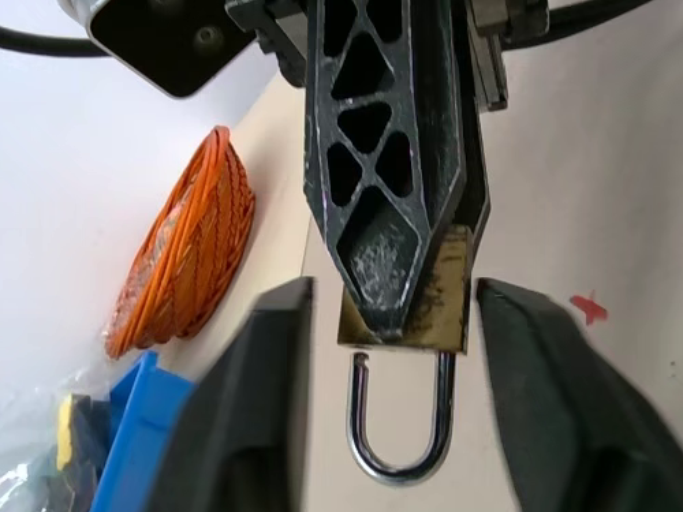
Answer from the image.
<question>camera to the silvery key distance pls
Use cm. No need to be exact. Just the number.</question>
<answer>Can't see any silvery key</answer>
<question>Point to the brass padlock, then give the depth in cm.</question>
<answer>column 443, row 316, 9 cm</answer>
<question>Please compute the straight-line distance between the surface at column 664, row 17 and the surface at column 4, row 352. Use cm. No need to be exact. Just the number.</question>
<answer>65</answer>
<question>Of the surface at column 216, row 22 and the surface at column 176, row 385, which sits deeper in the scene?</question>
<answer>surface at column 176, row 385</answer>
